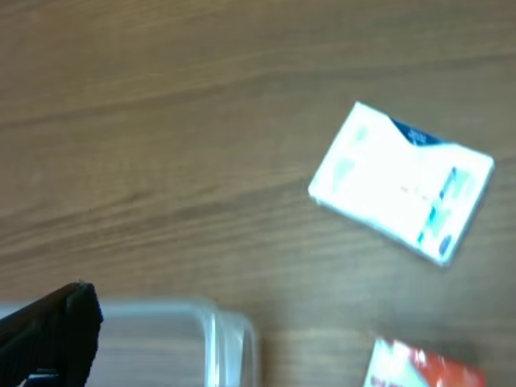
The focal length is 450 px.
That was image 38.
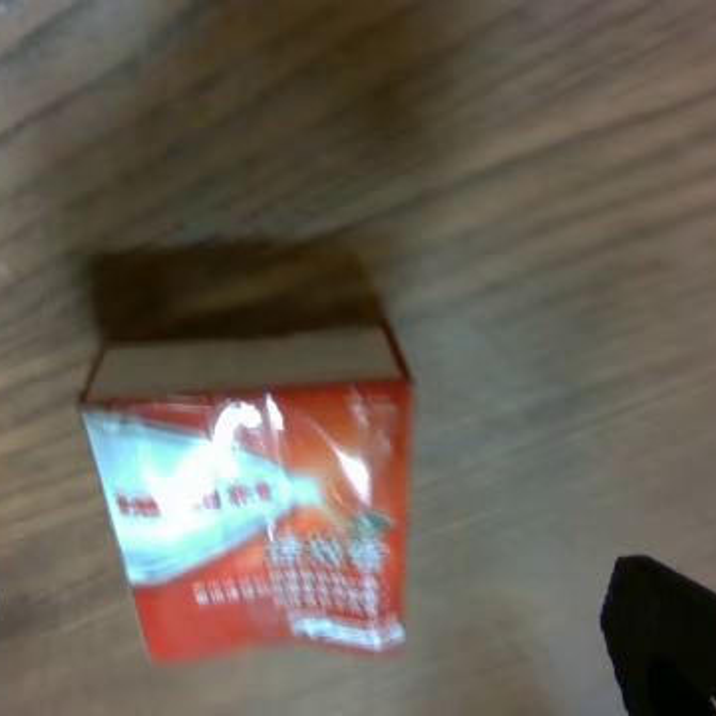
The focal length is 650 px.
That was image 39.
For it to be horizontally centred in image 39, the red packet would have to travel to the right.
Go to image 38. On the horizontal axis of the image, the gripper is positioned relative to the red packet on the left.
